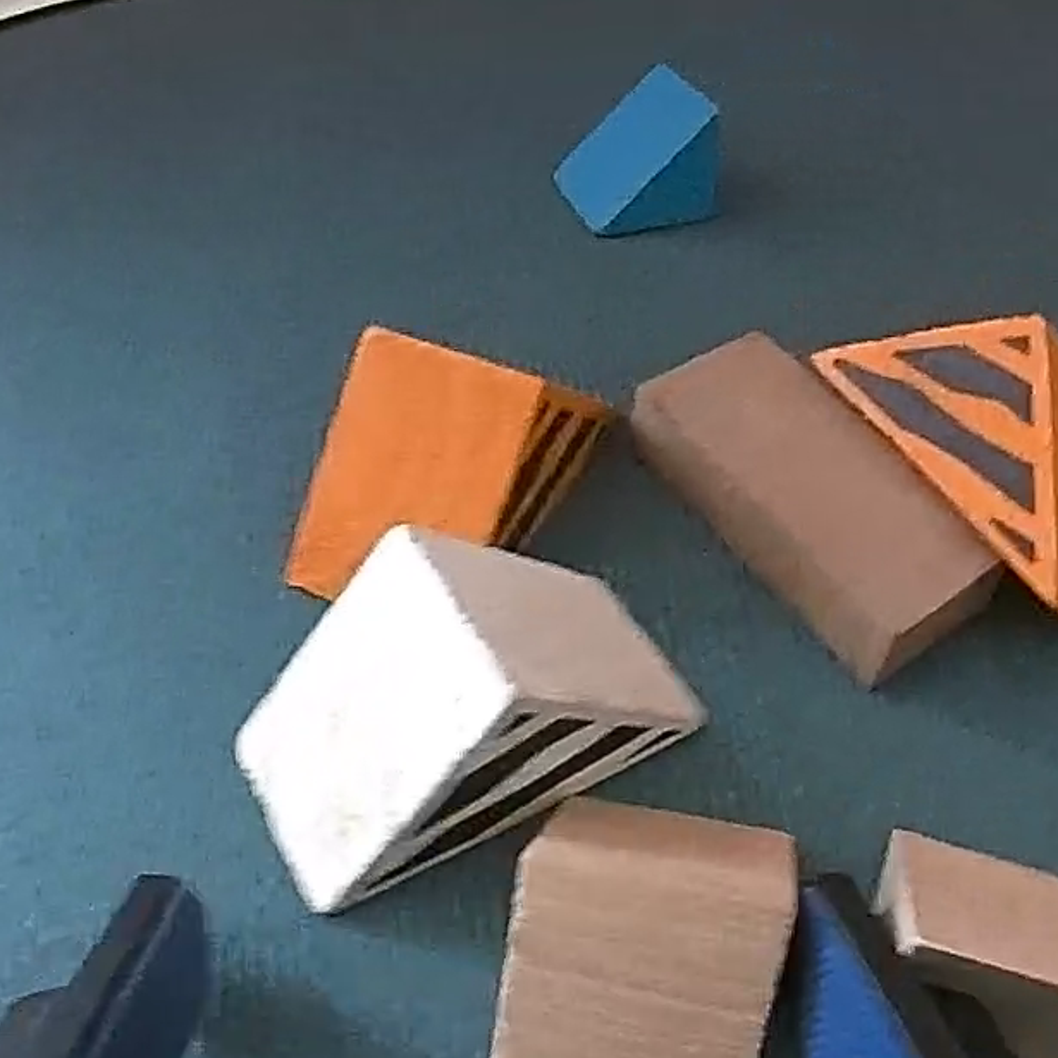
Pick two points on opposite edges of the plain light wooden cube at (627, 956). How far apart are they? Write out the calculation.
Actual size ~ 2.9 cm
Opposite edges: (509, 936), (777, 983)
Size in the image = sqrt((777 - 509)**2 + (983 - 936)**2) = 272 px
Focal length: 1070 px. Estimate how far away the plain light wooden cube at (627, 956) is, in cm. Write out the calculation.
Distance = focal length * actual size / size in the image = 1070 * 2.9 / 272 = 11.4 cm
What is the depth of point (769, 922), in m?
0.104
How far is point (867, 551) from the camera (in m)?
0.142
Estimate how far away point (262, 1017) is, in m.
0.120
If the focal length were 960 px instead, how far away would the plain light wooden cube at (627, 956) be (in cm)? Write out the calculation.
Distance = focal length * actual size / size in the image = 960 * 2.9 / 272 = 10.2 cm
